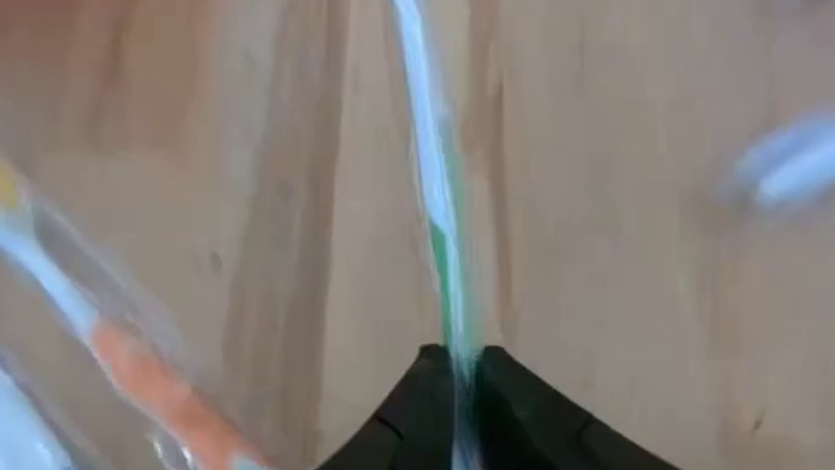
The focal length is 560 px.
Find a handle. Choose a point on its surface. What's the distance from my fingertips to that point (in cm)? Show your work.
Where the fingertips would meet: pixel (458, 368), depth ≈ 10.9 cm
Handle: pixel (226, 460), depth ≈ 12.9 cm
Ahead = object depth - fingertip depth = 12.9 - 10.9 = 2.0 cm
Right of the fingertips ≈ -5.2 cm
Down from the fingertips ≈ 2.5 cm
Distance = √(ahead² + right² + down²) = √(2.0² + (-5.2)² + 2.5²) = 6.1 cm
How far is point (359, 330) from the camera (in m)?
0.140
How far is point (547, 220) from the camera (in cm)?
14.8
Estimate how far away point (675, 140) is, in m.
0.156
